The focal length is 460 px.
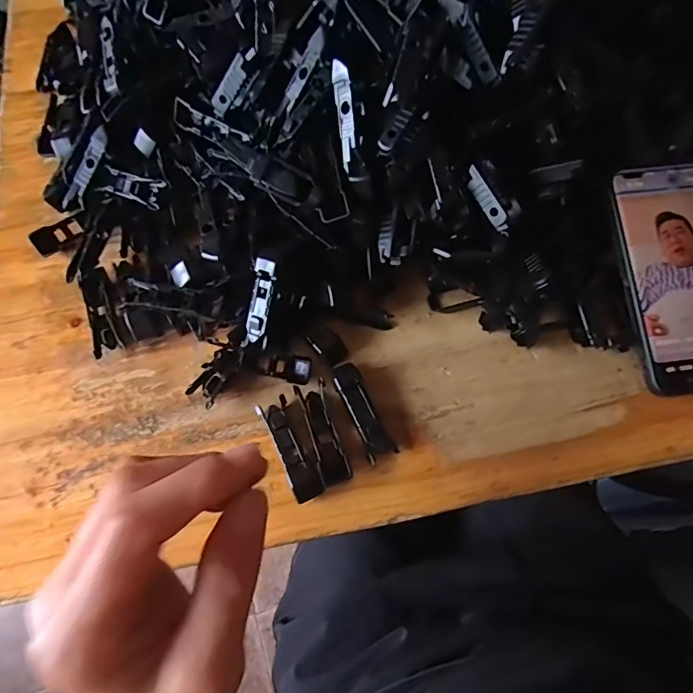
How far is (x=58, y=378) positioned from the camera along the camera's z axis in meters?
0.313

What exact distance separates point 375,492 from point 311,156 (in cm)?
22.1

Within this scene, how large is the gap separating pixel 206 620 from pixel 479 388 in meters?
0.228

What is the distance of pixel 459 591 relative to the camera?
384 millimetres

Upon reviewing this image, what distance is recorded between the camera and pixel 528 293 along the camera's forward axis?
1.028ft

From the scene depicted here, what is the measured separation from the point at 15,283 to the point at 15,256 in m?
0.024

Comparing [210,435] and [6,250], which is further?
[6,250]

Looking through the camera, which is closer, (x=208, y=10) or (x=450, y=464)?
(x=450, y=464)

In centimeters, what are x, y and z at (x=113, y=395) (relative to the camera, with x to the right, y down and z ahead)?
(-15.7, 3.3, 31.0)

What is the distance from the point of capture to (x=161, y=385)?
1.026 feet

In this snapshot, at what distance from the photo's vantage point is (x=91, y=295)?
1.062 ft

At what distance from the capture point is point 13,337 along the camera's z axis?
0.325 metres

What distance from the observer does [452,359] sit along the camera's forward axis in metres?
0.324

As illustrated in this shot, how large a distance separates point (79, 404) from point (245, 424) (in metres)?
0.112

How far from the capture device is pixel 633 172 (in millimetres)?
324

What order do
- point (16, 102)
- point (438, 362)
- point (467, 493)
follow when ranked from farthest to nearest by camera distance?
point (16, 102)
point (438, 362)
point (467, 493)

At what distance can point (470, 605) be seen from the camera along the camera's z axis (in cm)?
37.5

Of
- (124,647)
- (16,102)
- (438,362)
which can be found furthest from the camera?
(16,102)

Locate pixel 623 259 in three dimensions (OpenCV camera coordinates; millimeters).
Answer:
(195, -61, 323)

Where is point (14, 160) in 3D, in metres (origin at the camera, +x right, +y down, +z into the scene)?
(-0.270, -0.151, 0.372)

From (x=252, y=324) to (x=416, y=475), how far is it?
0.143 m

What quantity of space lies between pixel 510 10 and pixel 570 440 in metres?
0.263

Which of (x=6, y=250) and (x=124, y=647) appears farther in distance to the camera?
(x=6, y=250)
